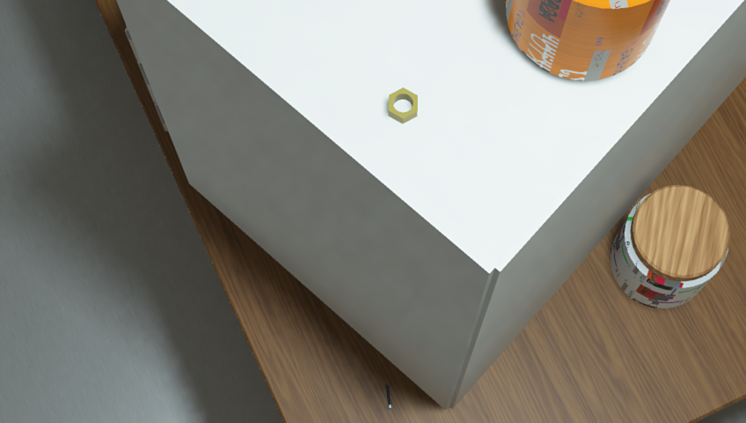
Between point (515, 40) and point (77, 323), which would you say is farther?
point (77, 323)

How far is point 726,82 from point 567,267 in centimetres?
19.7

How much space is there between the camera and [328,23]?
75.1 cm

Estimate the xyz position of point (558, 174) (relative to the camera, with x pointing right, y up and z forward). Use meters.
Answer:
(0.101, 0.020, 0.723)

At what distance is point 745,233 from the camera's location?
3.829 feet

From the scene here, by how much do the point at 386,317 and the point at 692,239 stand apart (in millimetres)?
262

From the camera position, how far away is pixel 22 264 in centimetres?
179.5

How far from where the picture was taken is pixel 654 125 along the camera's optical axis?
0.835 meters

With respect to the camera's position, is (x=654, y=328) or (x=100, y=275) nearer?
(x=654, y=328)

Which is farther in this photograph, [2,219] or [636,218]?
[2,219]

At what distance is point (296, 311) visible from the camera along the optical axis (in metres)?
1.145

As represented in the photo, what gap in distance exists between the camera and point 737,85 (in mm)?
1204

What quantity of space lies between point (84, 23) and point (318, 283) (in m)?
0.952

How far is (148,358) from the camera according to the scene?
5.759 ft

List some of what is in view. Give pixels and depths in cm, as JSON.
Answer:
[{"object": "nut", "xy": [407, 97], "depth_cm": 73.1}]

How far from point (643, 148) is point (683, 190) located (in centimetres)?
20.9

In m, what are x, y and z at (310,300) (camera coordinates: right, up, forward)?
(-0.054, -0.077, 1.148)

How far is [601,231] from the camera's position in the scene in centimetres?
109.0
